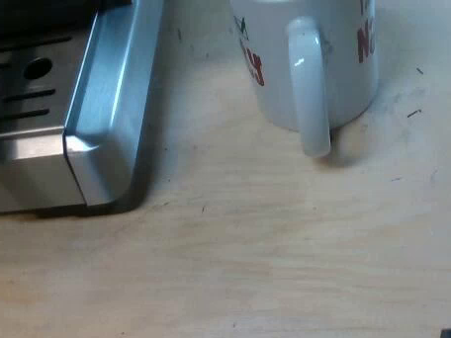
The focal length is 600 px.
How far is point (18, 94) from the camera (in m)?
0.359
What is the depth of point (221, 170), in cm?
37.6
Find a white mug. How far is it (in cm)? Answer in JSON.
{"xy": [303, 59], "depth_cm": 30.3}
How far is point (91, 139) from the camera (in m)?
0.333
